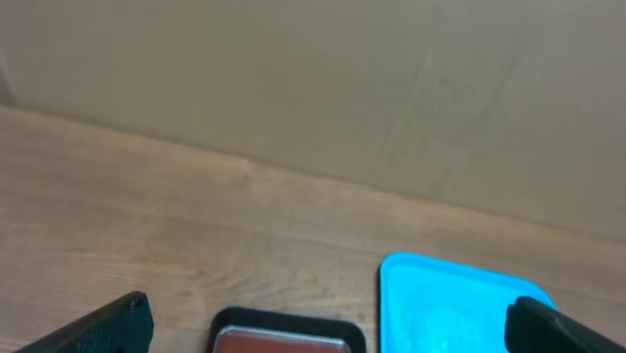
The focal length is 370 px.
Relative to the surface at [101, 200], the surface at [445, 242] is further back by nine centimetres.
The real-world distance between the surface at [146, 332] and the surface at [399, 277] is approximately fifty-two centimetres.
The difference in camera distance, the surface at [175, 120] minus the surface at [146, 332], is fifty-seven centimetres.
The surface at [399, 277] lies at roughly fifty-seven centimetres from the camera.
